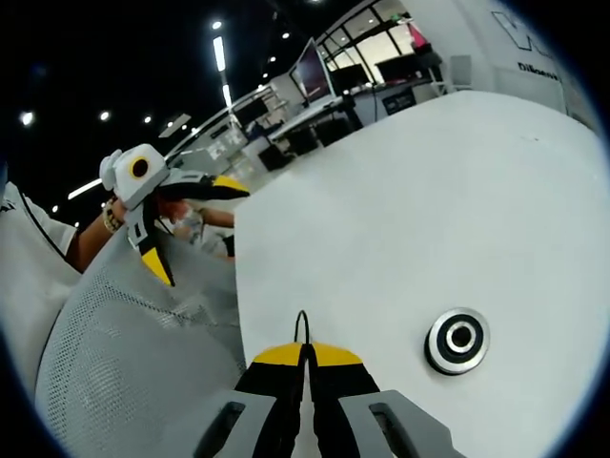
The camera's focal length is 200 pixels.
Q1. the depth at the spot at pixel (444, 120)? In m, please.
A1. Roughly 0.345 m.

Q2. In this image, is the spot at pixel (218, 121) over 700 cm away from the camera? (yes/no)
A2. no

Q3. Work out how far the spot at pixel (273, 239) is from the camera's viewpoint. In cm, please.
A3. 29.9 cm.

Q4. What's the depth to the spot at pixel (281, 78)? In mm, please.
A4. Close to 3620 mm.

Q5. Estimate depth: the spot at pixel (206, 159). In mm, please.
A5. 4173 mm, roughly.

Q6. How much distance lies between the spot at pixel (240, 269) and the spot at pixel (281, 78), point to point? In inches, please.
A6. They're about 202.9 in apart.

